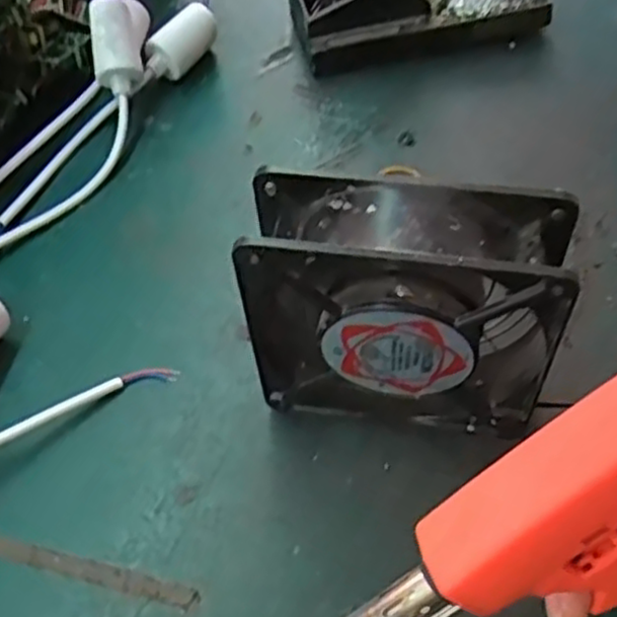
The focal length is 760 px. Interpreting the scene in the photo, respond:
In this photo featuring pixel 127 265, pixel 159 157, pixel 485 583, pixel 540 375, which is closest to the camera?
pixel 485 583

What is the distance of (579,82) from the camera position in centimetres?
48.4

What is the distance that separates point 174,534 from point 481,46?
0.356 m

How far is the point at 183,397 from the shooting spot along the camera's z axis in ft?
1.208

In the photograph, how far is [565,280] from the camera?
9.74 inches

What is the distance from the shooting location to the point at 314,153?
45.3 centimetres

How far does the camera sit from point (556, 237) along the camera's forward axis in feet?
0.924

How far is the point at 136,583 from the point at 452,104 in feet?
1.101

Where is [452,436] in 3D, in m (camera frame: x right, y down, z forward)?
(0.067, 0.059, 0.346)

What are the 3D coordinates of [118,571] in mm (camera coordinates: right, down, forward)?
(-81, 112, 318)

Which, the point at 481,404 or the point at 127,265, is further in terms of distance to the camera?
the point at 127,265

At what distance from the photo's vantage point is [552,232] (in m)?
0.280

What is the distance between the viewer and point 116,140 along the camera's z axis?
0.463 meters

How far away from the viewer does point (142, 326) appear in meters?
0.389

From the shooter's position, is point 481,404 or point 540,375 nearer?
point 540,375

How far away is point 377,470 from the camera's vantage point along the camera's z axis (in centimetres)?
33.7

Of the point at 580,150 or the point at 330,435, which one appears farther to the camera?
the point at 580,150

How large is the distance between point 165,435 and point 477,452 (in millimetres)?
146

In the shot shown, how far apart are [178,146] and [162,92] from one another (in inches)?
2.24

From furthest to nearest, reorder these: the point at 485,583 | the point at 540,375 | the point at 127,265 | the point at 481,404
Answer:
the point at 127,265 > the point at 481,404 > the point at 540,375 > the point at 485,583

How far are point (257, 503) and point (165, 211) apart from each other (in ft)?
0.608

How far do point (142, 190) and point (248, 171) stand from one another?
62 mm

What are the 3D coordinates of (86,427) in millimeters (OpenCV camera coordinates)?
(-105, 56, 362)
